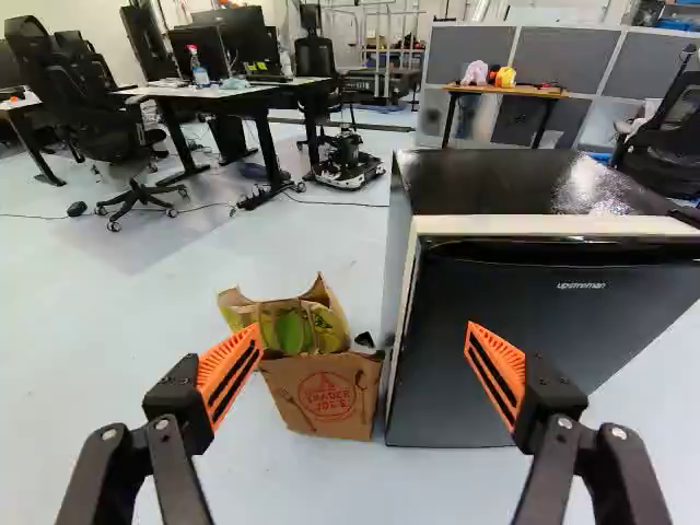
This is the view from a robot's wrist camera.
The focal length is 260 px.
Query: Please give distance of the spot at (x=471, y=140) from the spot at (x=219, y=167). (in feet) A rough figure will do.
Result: Approx. 9 ft.
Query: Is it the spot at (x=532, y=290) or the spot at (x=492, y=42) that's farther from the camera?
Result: The spot at (x=492, y=42).
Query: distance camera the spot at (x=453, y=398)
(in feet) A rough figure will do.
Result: Approx. 2 ft.
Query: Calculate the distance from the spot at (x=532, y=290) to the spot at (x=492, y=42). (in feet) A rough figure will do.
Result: Approx. 10 ft.
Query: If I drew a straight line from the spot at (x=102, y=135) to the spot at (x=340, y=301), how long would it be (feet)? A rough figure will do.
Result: Approx. 6 ft.
